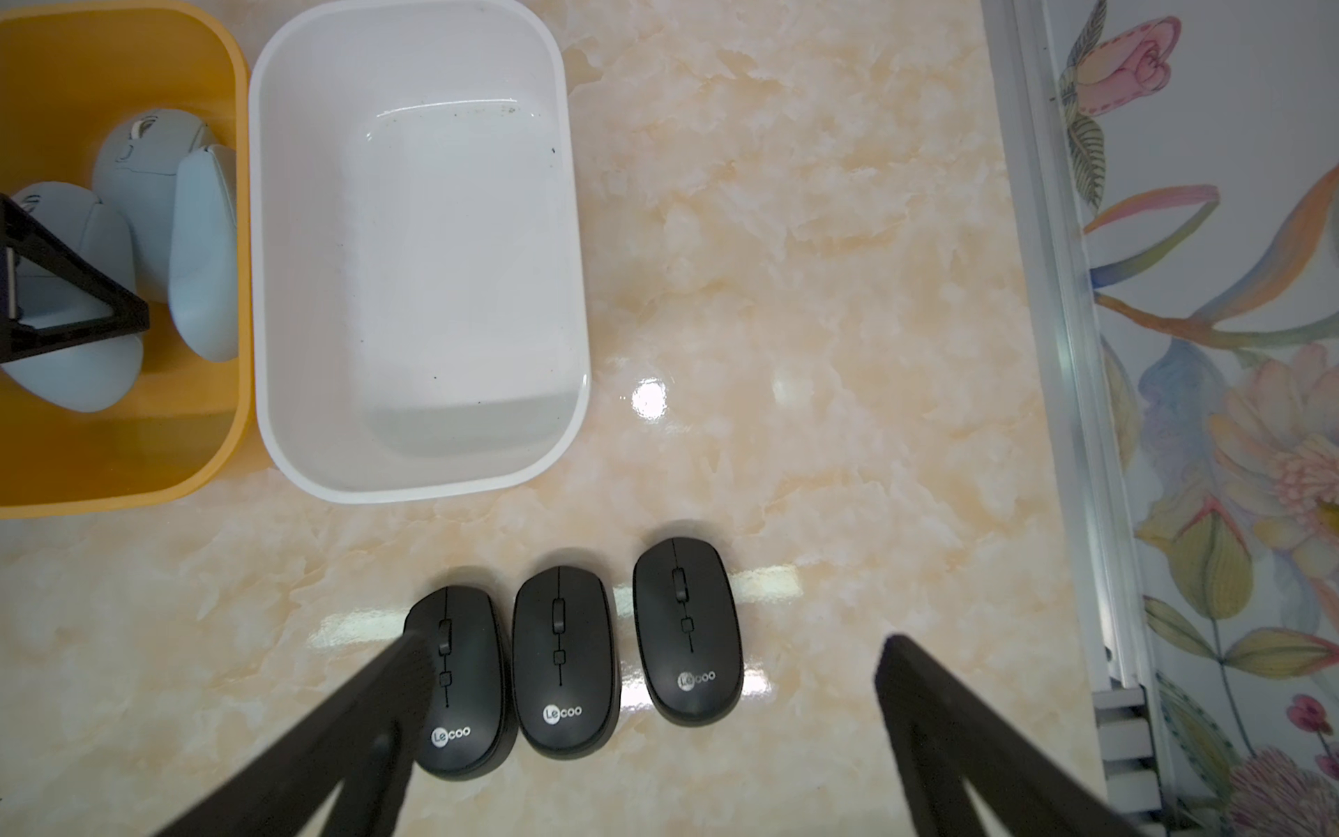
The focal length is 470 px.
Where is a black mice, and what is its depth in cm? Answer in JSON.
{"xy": [685, 617], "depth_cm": 26.0}
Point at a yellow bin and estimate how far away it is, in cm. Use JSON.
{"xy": [137, 466], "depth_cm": 28.3}
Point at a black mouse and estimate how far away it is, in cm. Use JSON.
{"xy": [467, 734], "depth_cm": 24.9}
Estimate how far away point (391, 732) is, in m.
0.084
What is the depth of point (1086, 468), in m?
0.319
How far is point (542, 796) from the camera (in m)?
0.276
